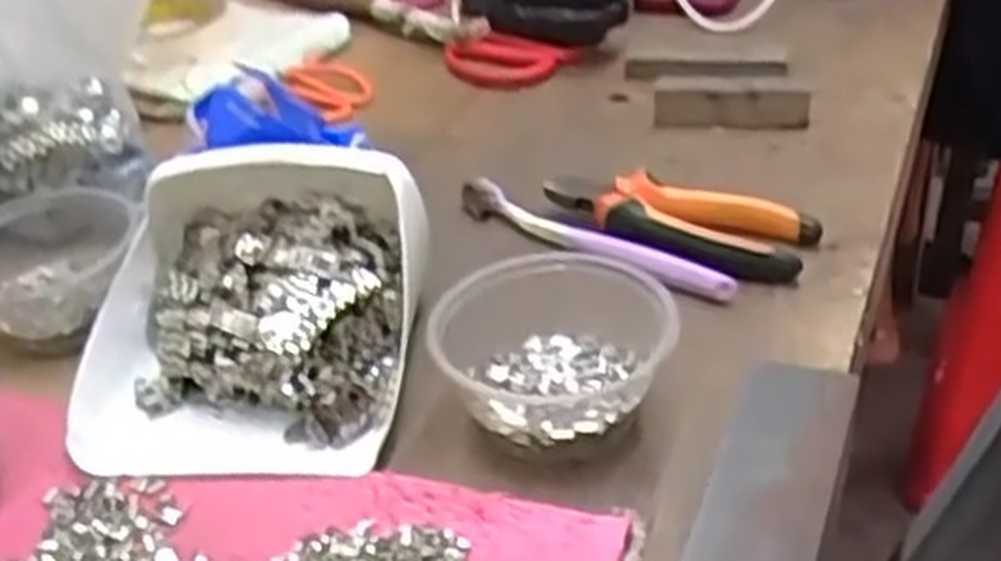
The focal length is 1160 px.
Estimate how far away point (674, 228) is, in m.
0.614
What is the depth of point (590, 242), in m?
0.629
